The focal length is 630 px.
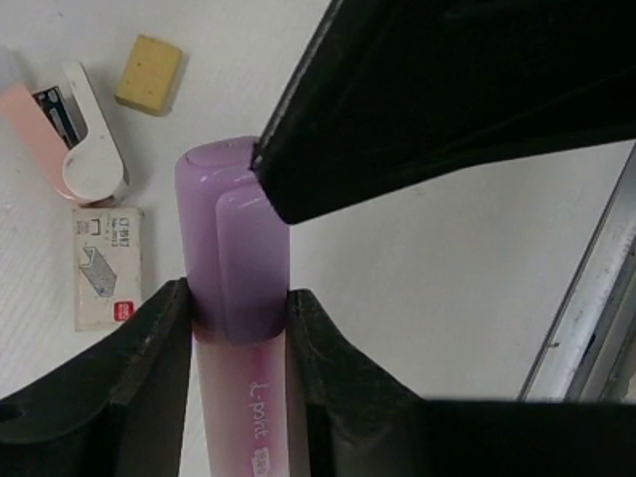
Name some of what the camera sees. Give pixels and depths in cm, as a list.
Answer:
- purple highlighter [245, 448]: 15.8 cm

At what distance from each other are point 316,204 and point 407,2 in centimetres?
3.1

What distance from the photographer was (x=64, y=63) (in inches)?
11.14

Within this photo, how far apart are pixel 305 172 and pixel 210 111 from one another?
22.5 cm

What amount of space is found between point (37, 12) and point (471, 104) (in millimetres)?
267

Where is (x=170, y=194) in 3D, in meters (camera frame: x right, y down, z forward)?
(-0.069, -0.021, 0.289)

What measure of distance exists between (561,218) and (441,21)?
287 millimetres

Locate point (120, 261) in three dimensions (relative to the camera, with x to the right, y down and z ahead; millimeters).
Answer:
(-86, 10, 266)

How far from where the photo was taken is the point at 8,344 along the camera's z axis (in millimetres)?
265

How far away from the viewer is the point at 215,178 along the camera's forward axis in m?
0.114

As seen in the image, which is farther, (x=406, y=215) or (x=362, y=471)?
(x=406, y=215)

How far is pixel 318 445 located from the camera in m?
0.068

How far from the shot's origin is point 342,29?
0.075 m

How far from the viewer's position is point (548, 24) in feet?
0.249

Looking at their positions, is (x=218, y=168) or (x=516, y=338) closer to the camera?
(x=218, y=168)

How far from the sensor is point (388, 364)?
0.306 metres

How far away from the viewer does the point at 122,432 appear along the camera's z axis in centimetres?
7.2

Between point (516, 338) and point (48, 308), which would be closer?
point (48, 308)
